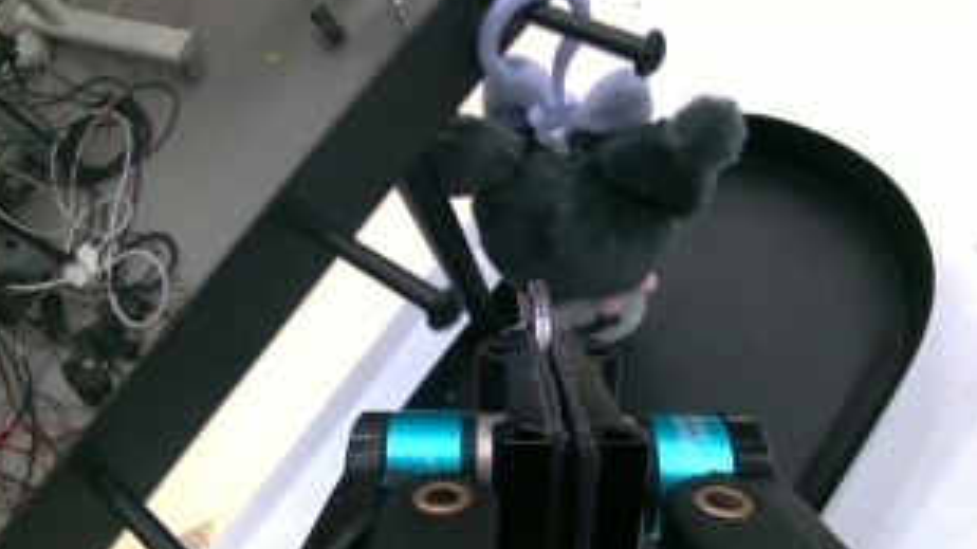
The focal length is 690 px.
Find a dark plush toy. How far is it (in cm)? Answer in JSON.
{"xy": [585, 185], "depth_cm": 19.1}
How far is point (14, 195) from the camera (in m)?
1.36
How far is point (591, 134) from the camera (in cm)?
18.8
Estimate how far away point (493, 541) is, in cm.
6.5
